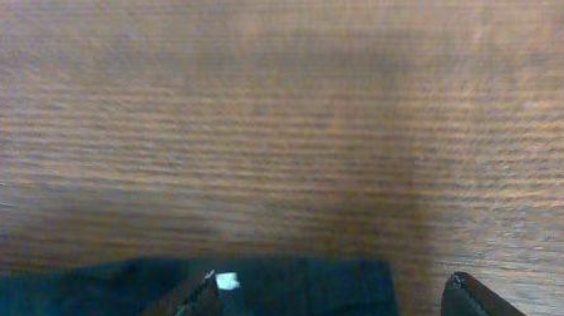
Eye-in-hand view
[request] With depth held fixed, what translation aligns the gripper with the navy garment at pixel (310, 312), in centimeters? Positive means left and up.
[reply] 0.5, -1.9
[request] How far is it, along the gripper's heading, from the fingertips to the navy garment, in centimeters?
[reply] 1.2
